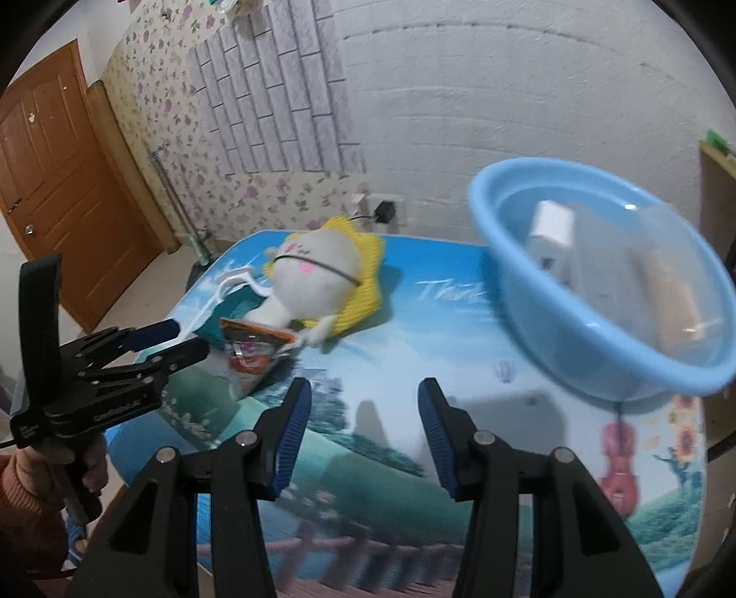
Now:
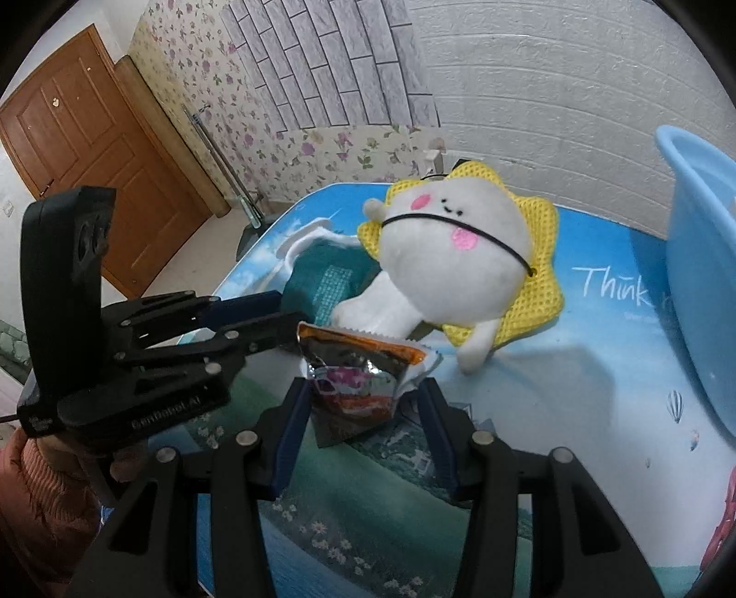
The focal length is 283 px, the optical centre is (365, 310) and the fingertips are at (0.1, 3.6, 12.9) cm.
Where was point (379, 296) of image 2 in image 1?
[269, 305]
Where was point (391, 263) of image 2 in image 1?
[274, 285]
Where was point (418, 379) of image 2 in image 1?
[291, 350]
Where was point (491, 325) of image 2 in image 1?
[329, 318]
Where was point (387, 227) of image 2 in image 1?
[274, 263]
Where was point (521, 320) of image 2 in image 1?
[351, 314]
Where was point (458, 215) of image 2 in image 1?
[305, 253]
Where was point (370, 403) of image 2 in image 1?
[257, 359]
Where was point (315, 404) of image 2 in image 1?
[230, 367]
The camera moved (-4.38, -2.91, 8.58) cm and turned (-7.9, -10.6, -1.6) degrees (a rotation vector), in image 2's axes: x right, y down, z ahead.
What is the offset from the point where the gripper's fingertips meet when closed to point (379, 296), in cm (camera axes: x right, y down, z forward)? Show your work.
Same point in image 1: (269, 305)
Lens distortion: too large to triangulate
Estimated depth ≈ 14.3 cm
Right of the camera = (x - centre x) × depth / focal length = (379 - 365) × 14.3 / 283 = 0.7 cm
Down from the camera = (y - centre y) × depth / focal length = (296 - 310) × 14.3 / 283 = -0.7 cm
Offset = (right, down, depth) - fingertips = (0.7, -0.7, 14.3) - (0.1, 3.6, 12.9) = (0.6, -4.3, 1.4) cm
Is that point where the fingertips would close? no
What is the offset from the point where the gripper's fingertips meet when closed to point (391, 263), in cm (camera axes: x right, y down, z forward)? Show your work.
Same point in image 1: (274, 285)
Lens distortion: too large to triangulate
Estimated depth ≈ 13.1 cm
Right of the camera = (x - centre x) × depth / focal length = (391 - 365) × 13.1 / 283 = 1.2 cm
Down from the camera = (y - centre y) × depth / focal length = (263 - 310) × 13.1 / 283 = -2.2 cm
Offset = (right, down, depth) - fingertips = (1.2, -2.2, 13.1) - (0.1, 3.6, 12.9) = (1.1, -5.8, 0.2) cm
Is that point where the fingertips would close? no
